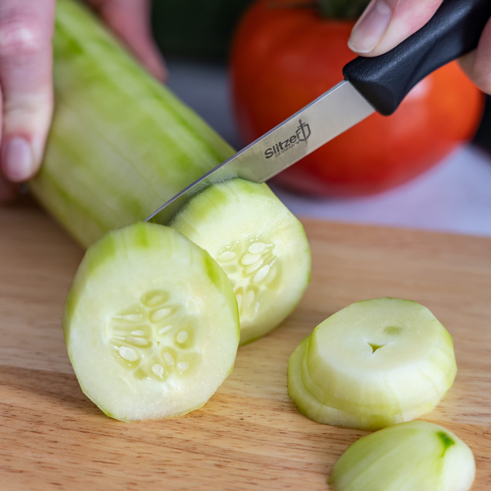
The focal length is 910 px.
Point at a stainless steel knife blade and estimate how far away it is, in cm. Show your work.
Location: (282, 145)
Edge pixels: (147, 219), (363, 97)
Apparent span = √((363 - 147)² + (219 - 97)²) = 248 px
Actual span ≈ 7.6 cm
Depth = focal length · actual span / apparent span = 910 · 7.6 / 248 = 27.9 cm
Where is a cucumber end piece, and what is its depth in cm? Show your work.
Location: (374, 365)
Edge pixels: (288, 386), (452, 343)
Apparent span = √((452 - 288)² + (386 - 343)²) = 170 px
Actual span ≈ 4.8 cm
Depth = focal length · actual span / apparent span = 910 · 4.8 / 170 = 25.7 cm
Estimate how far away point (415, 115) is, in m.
0.373
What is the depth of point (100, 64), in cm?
33.9
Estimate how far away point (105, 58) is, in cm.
34.3
